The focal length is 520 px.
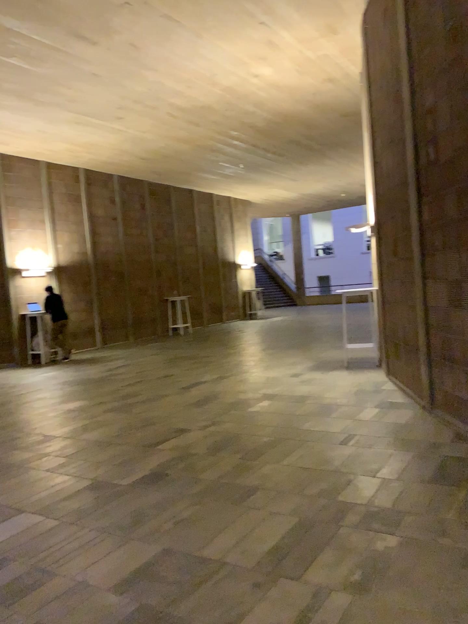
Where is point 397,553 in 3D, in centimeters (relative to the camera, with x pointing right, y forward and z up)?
(83, 262, -125)

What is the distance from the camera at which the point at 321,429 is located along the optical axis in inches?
190

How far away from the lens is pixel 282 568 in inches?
101

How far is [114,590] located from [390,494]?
176 centimetres

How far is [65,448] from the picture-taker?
481 centimetres

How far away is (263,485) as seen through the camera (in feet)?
11.9

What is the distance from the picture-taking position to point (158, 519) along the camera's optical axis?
128 inches

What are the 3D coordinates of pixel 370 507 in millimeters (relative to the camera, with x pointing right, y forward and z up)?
(835, 3154, -1225)

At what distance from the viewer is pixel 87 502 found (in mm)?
3584

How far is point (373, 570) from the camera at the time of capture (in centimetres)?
249

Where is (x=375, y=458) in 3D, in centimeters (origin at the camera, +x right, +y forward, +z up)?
(109, 397, -117)

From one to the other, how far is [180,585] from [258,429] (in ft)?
8.28

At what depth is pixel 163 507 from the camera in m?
3.42

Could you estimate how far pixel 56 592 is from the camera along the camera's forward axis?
2.53 m
